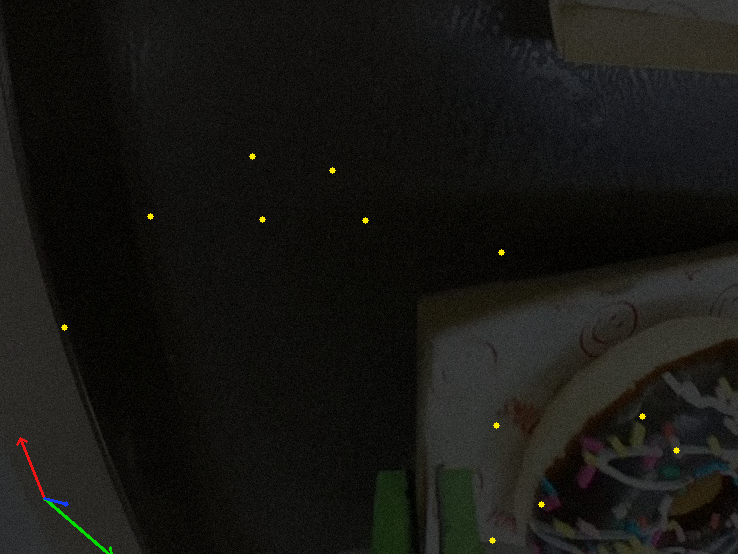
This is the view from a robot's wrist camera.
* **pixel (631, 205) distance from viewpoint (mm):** 171
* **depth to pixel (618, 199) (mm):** 171
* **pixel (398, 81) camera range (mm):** 163
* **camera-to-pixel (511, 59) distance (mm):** 158
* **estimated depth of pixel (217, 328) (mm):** 194
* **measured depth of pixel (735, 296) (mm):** 162
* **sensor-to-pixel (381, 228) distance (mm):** 179
